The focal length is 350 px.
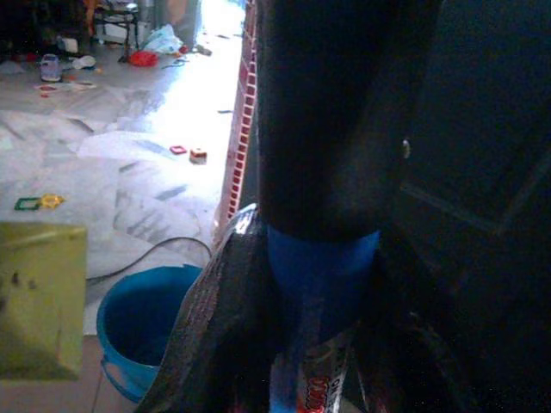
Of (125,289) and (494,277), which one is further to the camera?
(125,289)

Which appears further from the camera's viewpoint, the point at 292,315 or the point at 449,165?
the point at 449,165

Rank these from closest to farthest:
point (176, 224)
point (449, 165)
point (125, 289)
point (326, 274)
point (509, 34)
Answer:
point (326, 274), point (509, 34), point (449, 165), point (125, 289), point (176, 224)

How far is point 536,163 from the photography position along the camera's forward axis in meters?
0.45

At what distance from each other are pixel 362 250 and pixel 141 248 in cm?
118.6

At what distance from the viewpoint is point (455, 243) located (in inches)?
22.05

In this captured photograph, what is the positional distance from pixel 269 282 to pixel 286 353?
0.02 meters

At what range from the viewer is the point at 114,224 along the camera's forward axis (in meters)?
1.21

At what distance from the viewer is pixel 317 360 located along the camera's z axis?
0.08m

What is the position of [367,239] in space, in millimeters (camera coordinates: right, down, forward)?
(16, 6, 63)

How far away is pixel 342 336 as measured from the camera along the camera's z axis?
0.07 m

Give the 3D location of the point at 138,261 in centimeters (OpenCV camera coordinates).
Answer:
(-43.4, 18.0, 110.2)

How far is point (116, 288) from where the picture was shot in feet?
2.38

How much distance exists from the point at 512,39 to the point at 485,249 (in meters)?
0.29

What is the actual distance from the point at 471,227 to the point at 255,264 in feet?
1.84

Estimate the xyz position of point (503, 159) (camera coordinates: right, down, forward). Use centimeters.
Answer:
(31.0, -6.1, 47.7)

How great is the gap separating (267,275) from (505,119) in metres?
0.51

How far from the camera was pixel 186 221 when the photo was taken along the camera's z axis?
129.4 centimetres

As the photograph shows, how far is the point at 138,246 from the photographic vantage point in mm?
1153

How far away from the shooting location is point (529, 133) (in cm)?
44.8

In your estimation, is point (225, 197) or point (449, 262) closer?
point (449, 262)

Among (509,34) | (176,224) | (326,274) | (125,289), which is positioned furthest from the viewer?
(176,224)

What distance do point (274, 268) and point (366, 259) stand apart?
0.056 ft
